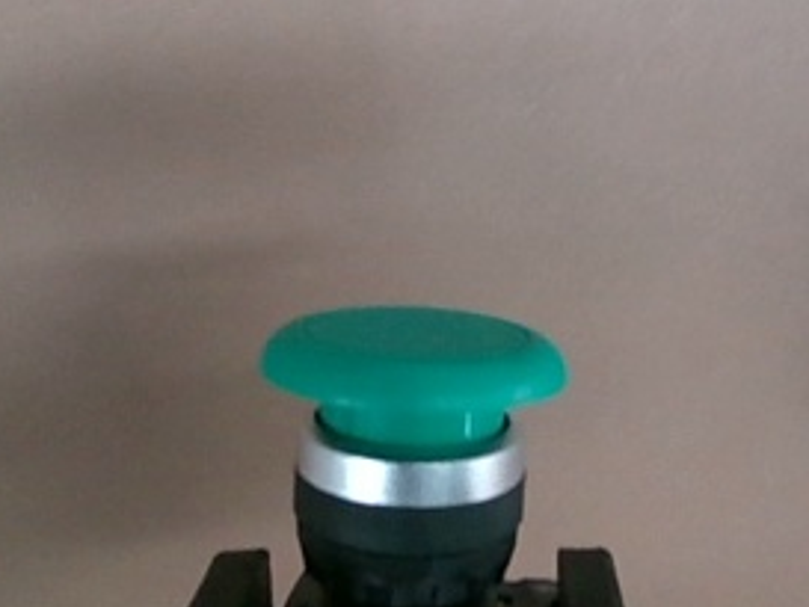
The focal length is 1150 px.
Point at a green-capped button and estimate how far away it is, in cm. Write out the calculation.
Pixel: (416, 380)
Edges: (274, 381), (564, 381)
Apparent size = 564 − 274 = 290 px
True size ≈ 3.6 cm
Depth = focal length × true size ÷ apparent size = 1150 × 3.6 ÷ 290 = 14.3 cm
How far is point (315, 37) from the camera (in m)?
0.311
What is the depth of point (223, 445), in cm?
33.0
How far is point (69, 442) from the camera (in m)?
0.328
